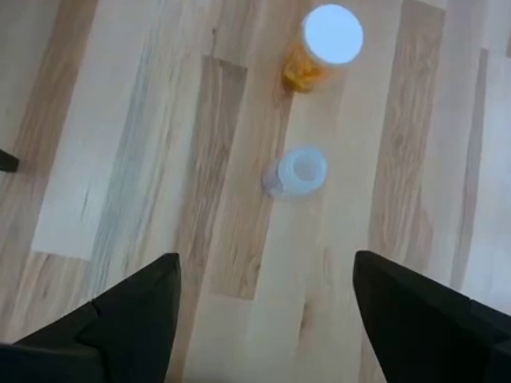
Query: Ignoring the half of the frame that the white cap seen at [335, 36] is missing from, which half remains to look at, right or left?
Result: right
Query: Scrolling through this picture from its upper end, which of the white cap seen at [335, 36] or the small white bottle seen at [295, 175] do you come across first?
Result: the white cap
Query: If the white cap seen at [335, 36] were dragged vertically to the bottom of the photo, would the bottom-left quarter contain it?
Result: no
